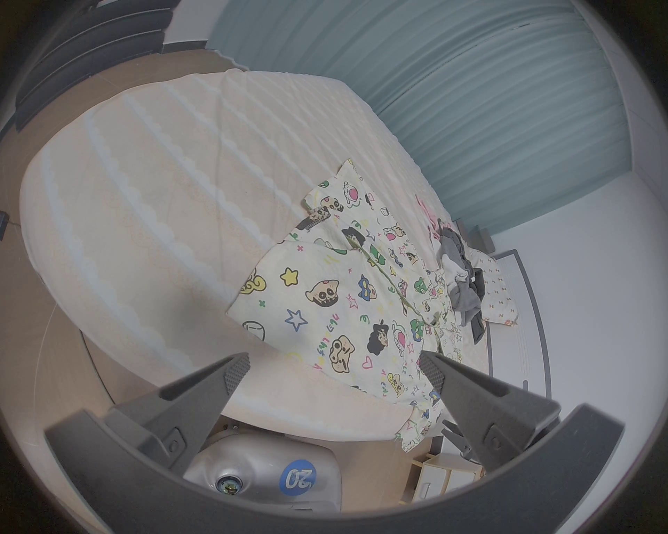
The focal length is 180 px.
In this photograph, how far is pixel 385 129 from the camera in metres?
0.918

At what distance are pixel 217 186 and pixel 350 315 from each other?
240 mm

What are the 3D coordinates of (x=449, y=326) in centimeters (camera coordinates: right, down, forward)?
(36.3, 18.8, 48.6)

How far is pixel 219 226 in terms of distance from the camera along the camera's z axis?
0.174 metres

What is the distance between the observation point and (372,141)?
609 millimetres

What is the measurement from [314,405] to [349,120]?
0.797 m

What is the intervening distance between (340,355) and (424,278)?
0.343 m

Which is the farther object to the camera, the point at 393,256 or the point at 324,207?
the point at 393,256

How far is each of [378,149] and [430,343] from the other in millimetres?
681

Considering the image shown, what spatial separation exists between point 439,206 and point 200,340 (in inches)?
52.31

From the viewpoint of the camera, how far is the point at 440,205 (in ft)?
3.662

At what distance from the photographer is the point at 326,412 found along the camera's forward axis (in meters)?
0.182

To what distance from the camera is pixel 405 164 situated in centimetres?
84.4

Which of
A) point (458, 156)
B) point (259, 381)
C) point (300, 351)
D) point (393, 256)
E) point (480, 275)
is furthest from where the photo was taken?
point (458, 156)

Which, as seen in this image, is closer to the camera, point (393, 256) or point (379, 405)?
point (379, 405)

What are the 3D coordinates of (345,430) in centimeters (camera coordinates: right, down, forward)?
(1.7, 22.0, 19.0)

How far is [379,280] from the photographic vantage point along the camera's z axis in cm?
31.6

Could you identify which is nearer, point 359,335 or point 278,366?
point 278,366

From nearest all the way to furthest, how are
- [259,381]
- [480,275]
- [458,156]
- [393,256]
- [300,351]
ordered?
[259,381]
[300,351]
[393,256]
[480,275]
[458,156]

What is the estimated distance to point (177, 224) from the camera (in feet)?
0.470

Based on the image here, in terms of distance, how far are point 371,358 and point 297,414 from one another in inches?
5.16

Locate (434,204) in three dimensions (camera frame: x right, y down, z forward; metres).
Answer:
(0.606, -0.368, 0.959)

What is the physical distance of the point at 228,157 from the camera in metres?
0.203
